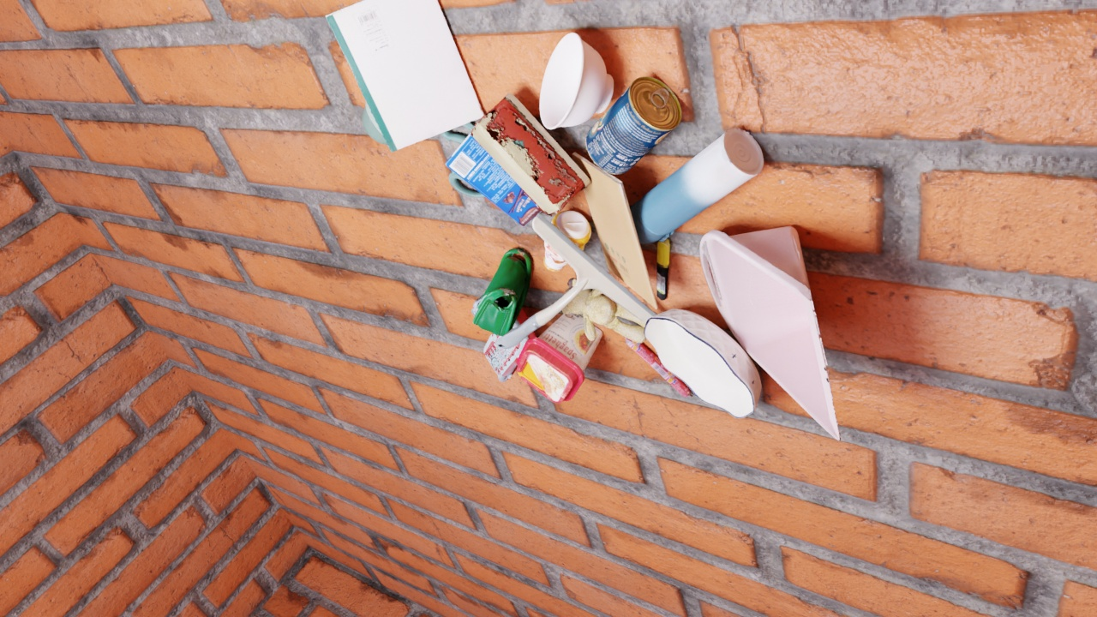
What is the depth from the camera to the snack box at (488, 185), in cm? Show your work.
Edges: (456, 149), (529, 222)
Physical size parallel to the image plane ≈ 15.8 cm
Size in pixels = √((529 - 456)² + (222 - 149)²) = 103 px
Focal length ≈ 790 px
Depth = focal length × physical size / size in pixels = 790 × 15.8 / 103 = 121.2 cm
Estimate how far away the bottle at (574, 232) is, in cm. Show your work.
Edges: (559, 212), (559, 270)
Physical size parallel to the image plane ≈ 8.9 cm
Size in pixels = 270 - 212 = 58 px
Depth = focal length × physical size / size in pixels = 790 × 8.9 / 58 = 121.2 cm
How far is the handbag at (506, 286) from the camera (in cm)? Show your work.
Edges: (525, 249), (485, 330)
Physical size parallel to the image plane ≈ 15.1 cm
Size in pixels = √((525 - 485)² + (330 - 249)²) = 90 px
Depth = focal length × physical size / size in pixels = 790 × 15.1 / 90 = 132.5 cm
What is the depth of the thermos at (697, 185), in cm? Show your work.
Edges: (636, 228), (757, 141)
Physical size parallel to the image plane ≈ 19.2 cm
Size in pixels = √((757 - 636)² + (228 - 141)²) = 149 px
Depth = focal length × physical size / size in pixels = 790 × 19.2 / 149 = 101.8 cm
